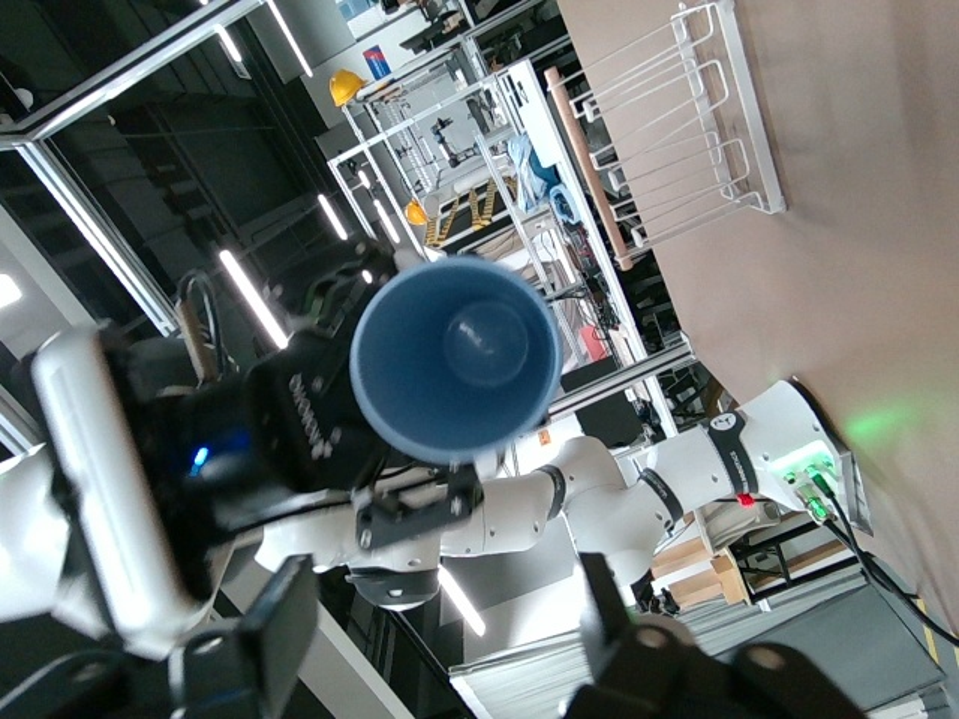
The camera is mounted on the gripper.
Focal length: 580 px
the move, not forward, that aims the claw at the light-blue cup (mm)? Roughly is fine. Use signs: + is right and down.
[+0, -56]

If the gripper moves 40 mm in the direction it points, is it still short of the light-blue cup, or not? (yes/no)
yes

